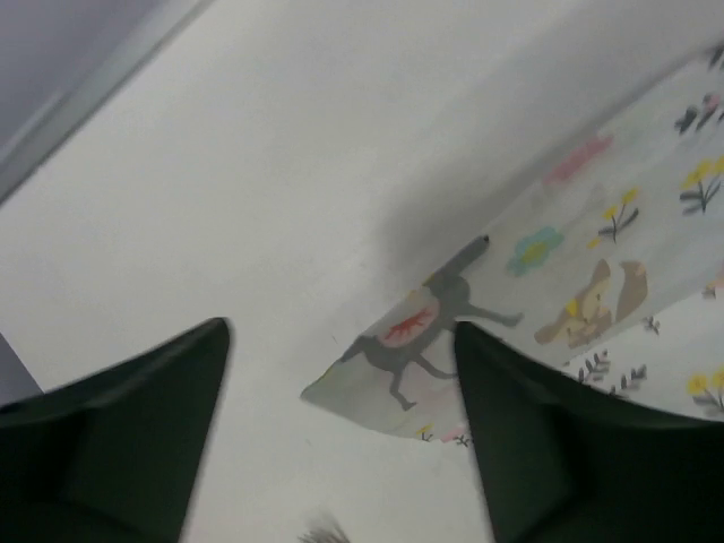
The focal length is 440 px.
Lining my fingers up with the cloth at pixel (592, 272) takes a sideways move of 15.6cm right.
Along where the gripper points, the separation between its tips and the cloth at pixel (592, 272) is 10.1cm.
